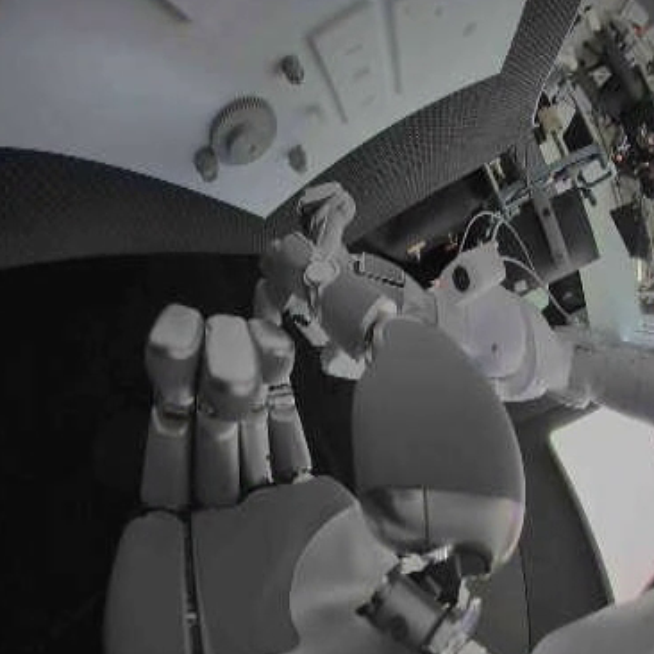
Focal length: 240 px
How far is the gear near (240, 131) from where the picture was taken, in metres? around 0.170 m
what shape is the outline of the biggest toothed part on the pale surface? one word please round
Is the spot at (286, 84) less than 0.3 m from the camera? yes
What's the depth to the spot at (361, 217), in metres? around 0.568 m
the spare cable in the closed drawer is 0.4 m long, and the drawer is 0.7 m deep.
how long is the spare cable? the spare cable is 0.4 m long.
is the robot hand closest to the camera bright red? no, the robot hand closest to the camera is grey.
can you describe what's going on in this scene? a jointed robot hand fills the lower part of the view, with another robot hand and arm reaching in behind it. above them is a pale surface with a ridged part and a few smaller pieces on it, bordered by dark textured strips. the right side has a cluttered background with cables and equipment.
